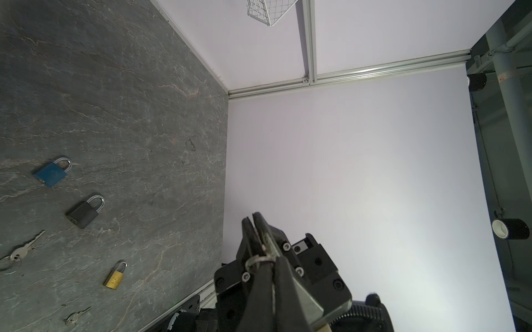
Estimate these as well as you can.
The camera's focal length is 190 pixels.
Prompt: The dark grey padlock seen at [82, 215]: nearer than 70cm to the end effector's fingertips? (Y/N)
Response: Y

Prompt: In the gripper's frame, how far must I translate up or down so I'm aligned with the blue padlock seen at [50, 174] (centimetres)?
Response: 4.5cm down

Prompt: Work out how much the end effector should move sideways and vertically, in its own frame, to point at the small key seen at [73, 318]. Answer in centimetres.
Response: 30.3cm to the left; 24.3cm down

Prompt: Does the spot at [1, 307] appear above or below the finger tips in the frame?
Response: Below

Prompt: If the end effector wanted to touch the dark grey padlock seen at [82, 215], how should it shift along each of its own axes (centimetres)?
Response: 29.8cm to the left; 11.6cm down; 17.6cm forward

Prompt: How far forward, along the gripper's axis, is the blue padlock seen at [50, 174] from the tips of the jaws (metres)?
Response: 0.174m

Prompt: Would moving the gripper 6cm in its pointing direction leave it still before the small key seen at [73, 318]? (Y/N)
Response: Y

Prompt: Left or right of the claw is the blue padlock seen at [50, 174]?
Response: Left

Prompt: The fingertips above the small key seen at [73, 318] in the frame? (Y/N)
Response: Y

